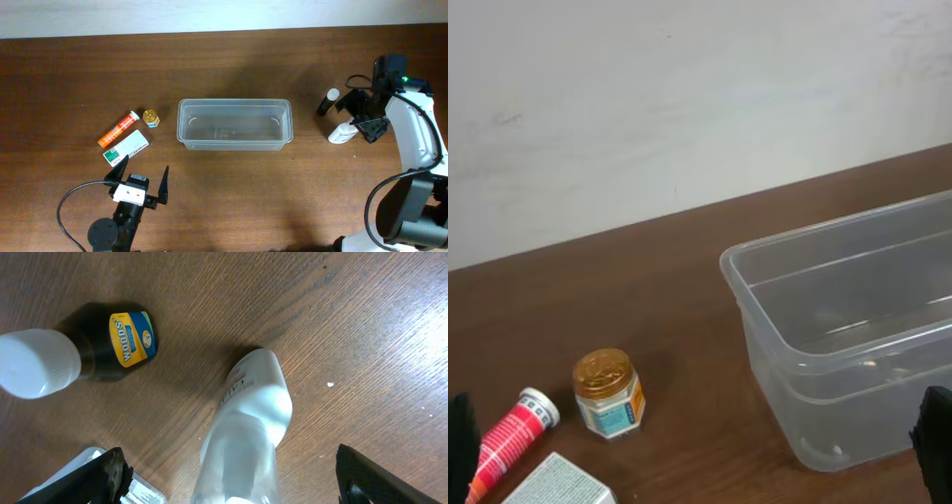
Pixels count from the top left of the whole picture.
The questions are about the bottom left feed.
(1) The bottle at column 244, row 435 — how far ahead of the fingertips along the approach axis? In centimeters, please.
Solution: The fingertips would come level with the bottle at column 244, row 435 after a forward move of 0.5 centimeters.
